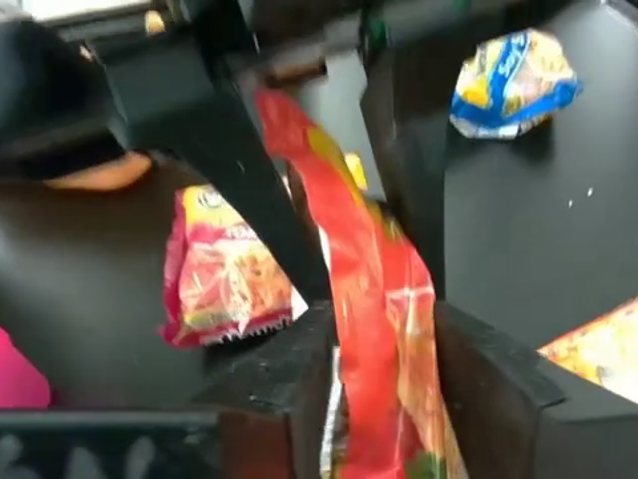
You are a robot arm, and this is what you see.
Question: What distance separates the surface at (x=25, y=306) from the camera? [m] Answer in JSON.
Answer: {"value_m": 0.286}

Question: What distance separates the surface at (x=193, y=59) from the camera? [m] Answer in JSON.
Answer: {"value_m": 0.100}

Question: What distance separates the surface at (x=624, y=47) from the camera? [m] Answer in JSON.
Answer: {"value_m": 0.386}

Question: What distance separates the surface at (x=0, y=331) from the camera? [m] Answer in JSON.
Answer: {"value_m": 0.214}

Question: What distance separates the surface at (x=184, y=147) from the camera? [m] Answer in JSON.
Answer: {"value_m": 0.102}

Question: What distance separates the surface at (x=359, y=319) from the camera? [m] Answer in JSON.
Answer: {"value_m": 0.093}

